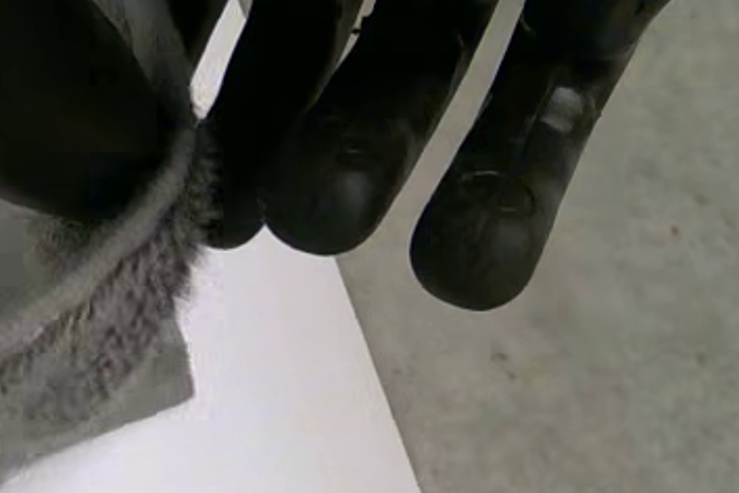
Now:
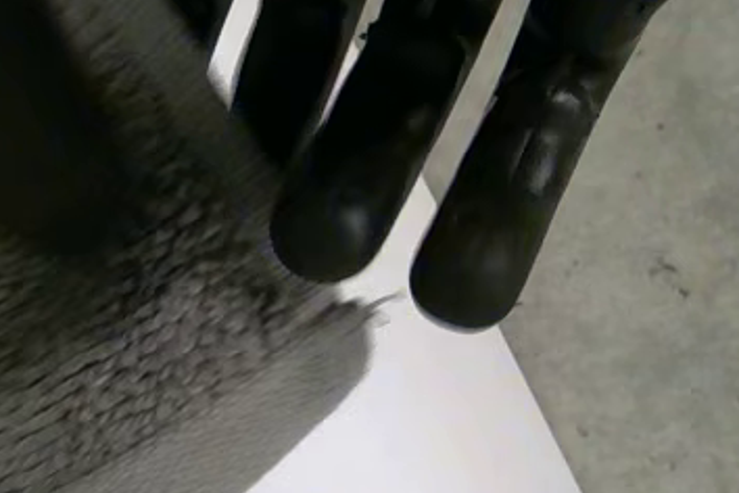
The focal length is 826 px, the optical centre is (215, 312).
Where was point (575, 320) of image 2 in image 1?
[436, 386]
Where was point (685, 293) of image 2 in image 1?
[512, 375]
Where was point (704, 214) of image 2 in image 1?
[528, 321]
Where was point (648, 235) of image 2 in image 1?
[490, 330]
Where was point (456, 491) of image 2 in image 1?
[319, 491]
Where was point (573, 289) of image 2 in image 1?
[436, 363]
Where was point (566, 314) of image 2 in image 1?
[430, 381]
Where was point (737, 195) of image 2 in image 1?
[550, 310]
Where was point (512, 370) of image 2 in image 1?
[387, 418]
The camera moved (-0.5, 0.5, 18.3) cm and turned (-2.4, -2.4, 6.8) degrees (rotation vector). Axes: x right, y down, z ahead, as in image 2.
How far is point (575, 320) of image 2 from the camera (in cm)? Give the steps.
Match in image 1: (436, 386)
Lens distortion: small
Without the rotation = (436, 386) rotated by (2.4, 2.4, -6.8) degrees = (478, 323)
Parallax in x = 478 − 575 = -97 px
Pixels from centre = 478 − 215 = 263 px
Depth = (focal length × move right − pixels from centre × move ahead) / parallax = (826 × (-0.5) − 263 × 18.3) / (-97) = (-413 − 4812.9) / (-97) = -5225.9 / (-97) = 53.9 cm
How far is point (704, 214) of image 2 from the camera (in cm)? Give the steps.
Match in image 1: (528, 321)
Lens distortion: small
Without the rotation = (528, 321) rotated by (2.4, 2.4, -6.8) degrees = (565, 246)
Parallax in x = 565 − 704 = -139 px
Pixels from centre = 565 − 215 = 350 px
Depth = (focal length × move right − pixels from centre × move ahead) / parallax = (826 × (-0.5) − 350 × 18.3) / (-139) = (-413 − 6405) / (-139) = -6818 / (-139) = 49.1 cm
